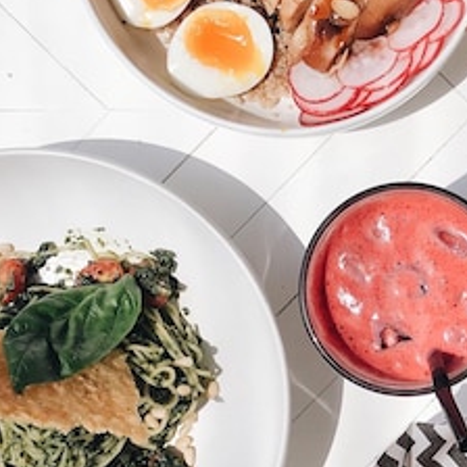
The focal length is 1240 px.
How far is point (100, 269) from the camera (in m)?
0.63
